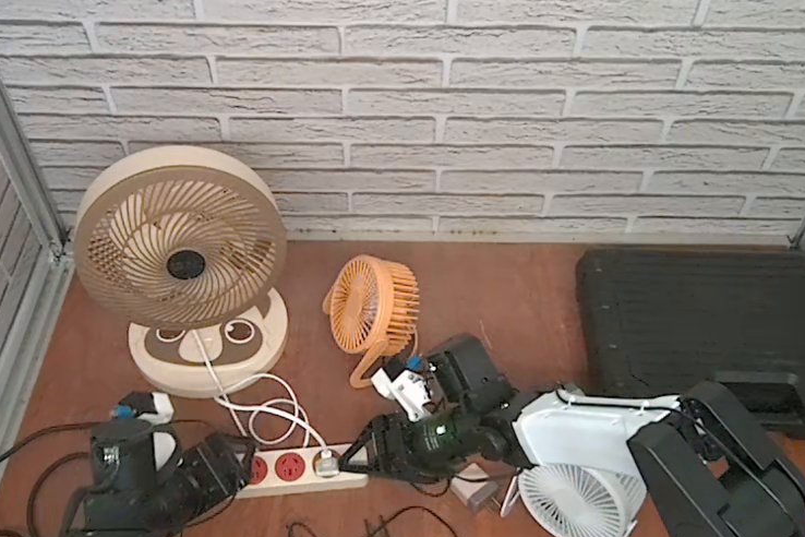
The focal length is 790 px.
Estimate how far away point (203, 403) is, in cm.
103.9
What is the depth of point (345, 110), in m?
1.088
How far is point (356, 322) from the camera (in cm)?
102.5
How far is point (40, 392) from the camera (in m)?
1.052
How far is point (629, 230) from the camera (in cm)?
126.2
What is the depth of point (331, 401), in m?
1.045
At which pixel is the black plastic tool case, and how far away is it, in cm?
(781, 342), 101.1 cm
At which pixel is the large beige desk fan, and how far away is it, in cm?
(185, 246), 87.3 cm
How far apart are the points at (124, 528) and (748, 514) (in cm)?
51.8
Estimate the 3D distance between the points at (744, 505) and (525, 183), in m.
0.713
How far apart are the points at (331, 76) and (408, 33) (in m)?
0.120
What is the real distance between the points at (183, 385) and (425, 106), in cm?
49.9
